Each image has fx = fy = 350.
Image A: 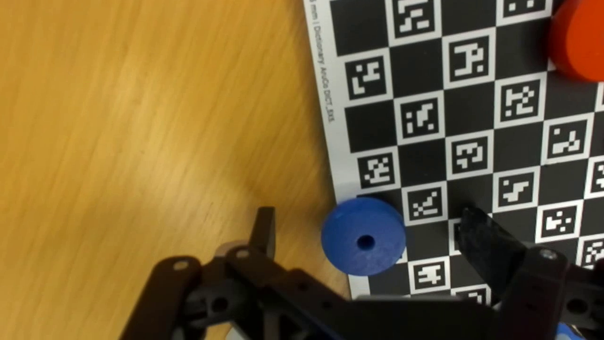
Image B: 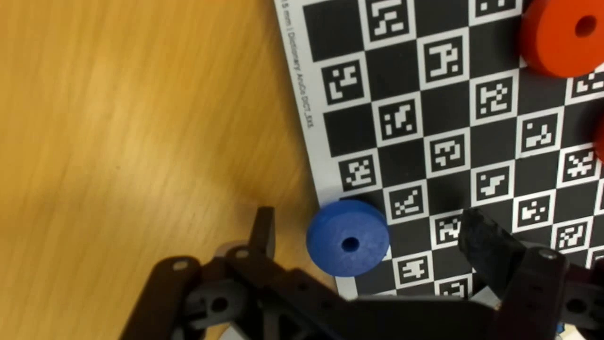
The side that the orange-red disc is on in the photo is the right.
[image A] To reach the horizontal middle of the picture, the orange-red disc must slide left.
